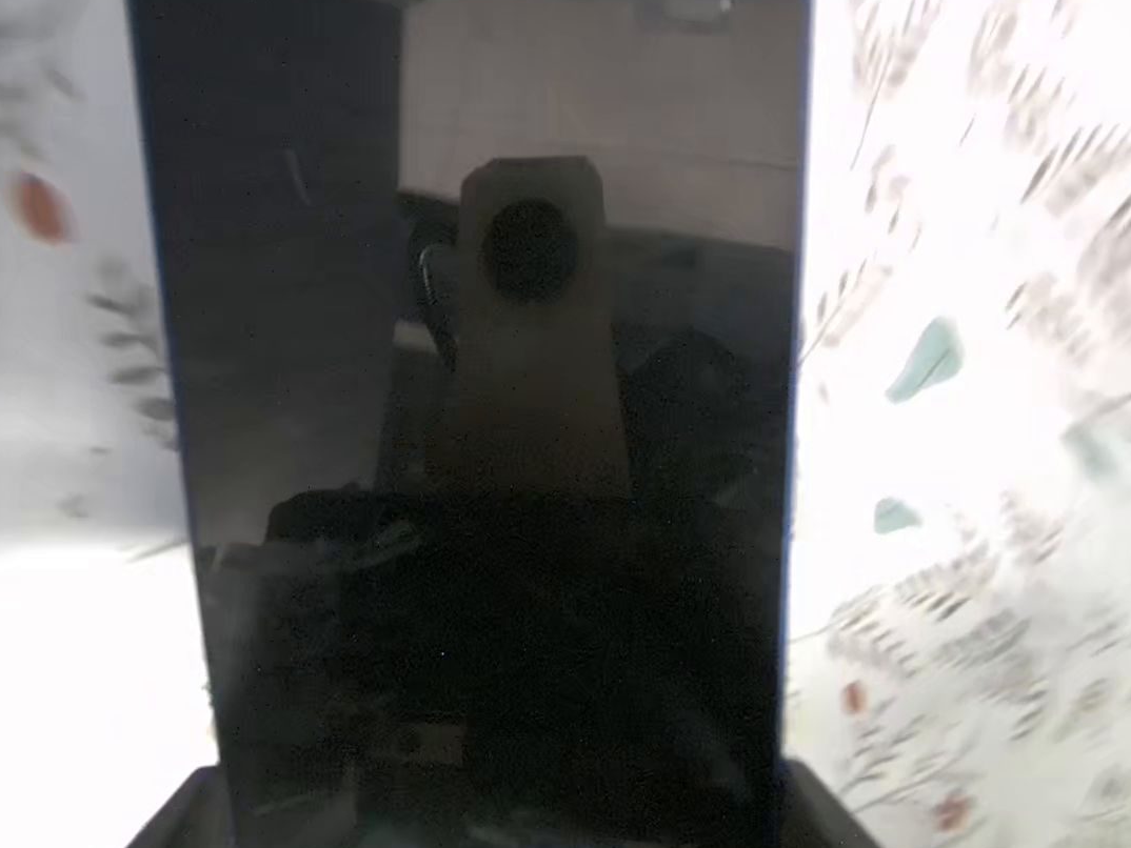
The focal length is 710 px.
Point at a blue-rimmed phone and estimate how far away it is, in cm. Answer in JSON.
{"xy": [468, 316], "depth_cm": 7.2}
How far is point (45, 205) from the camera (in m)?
0.11
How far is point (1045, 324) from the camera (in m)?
0.20
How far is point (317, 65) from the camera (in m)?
0.07
